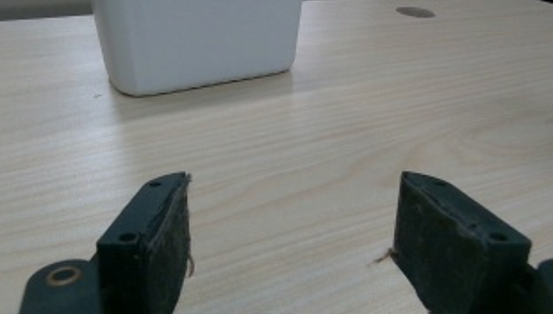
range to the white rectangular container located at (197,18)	25.0 centimetres
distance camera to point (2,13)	130.7 centimetres
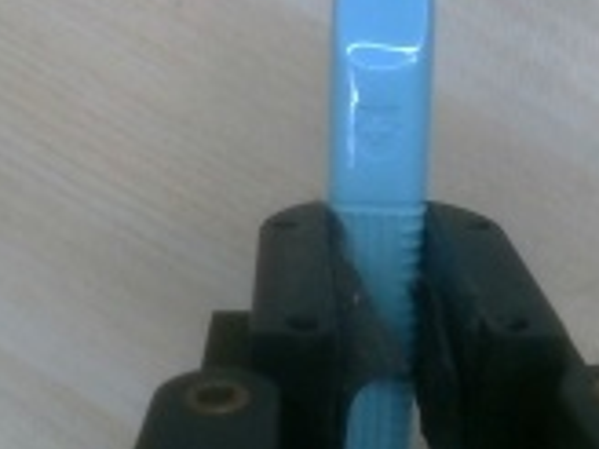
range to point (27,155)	14.8 centimetres
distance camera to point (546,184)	14.0 centimetres
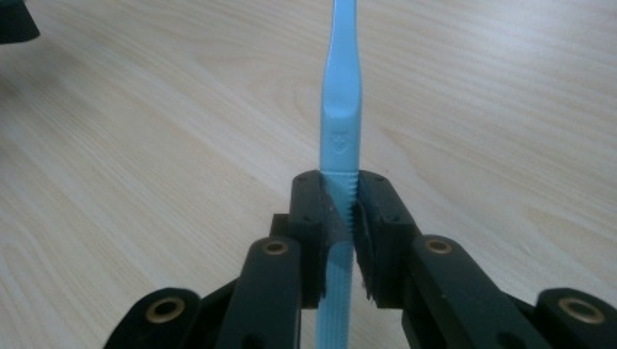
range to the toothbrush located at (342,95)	7.7 centimetres
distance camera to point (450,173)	17.5 centimetres
